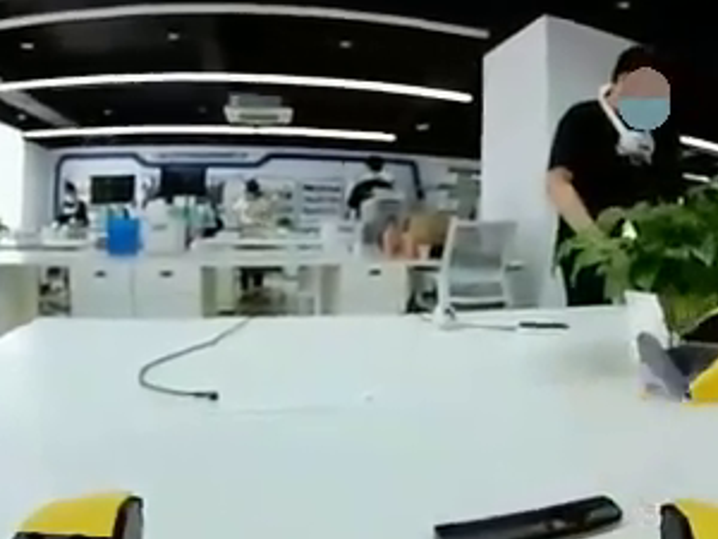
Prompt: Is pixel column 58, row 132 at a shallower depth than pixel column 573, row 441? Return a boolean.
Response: False

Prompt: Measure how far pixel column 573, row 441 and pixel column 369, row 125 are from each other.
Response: About 4.92 metres

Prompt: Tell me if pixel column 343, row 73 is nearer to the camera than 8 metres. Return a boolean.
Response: True

